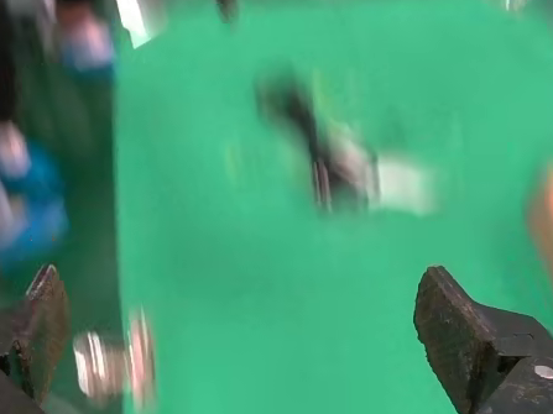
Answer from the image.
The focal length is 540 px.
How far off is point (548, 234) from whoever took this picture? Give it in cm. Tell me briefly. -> About 54.1 centimetres.
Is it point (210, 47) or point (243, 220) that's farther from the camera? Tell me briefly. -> Point (210, 47) is deeper.
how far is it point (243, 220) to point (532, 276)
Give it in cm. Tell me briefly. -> About 27.1 centimetres.
